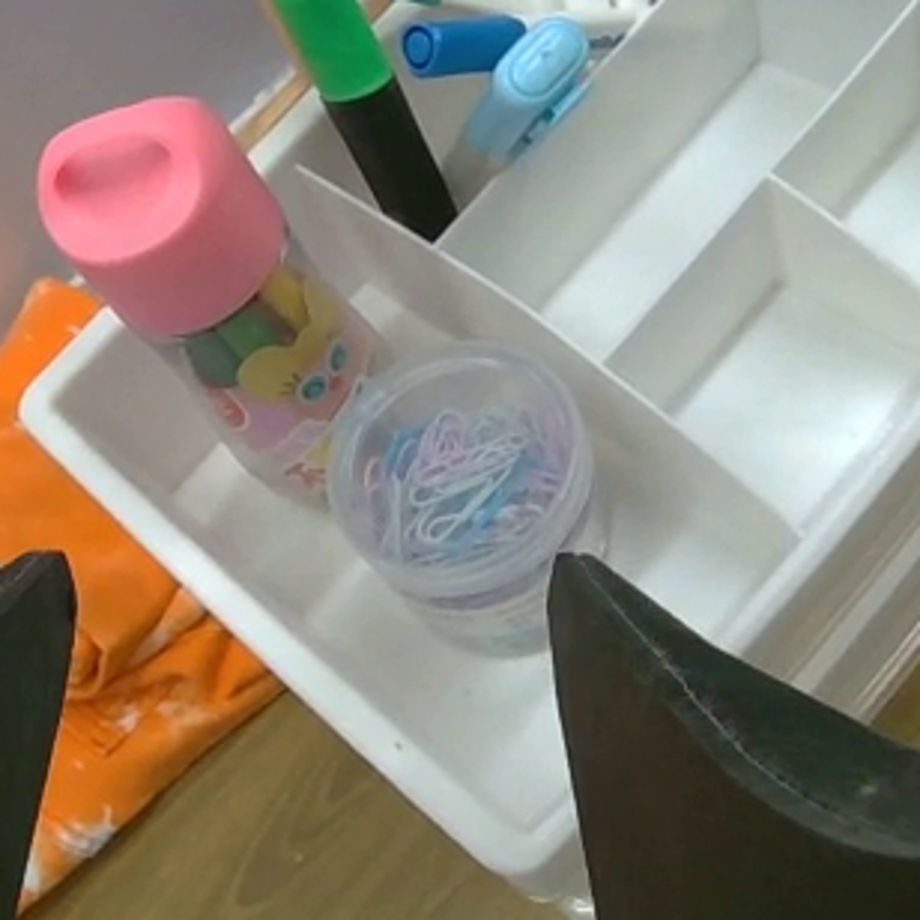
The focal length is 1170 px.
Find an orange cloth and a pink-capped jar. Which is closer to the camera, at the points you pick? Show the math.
Orange cloth: at (165, 685), depth ≈ 52.5 cm
Pink-capped jar: at (153, 201), depth ≈ 22.6 cm
Depths: 22.6 < 52.5
Closer: pink-capped jar
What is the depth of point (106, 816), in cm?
51.2
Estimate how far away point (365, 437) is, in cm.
27.6
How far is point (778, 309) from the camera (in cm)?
30.7
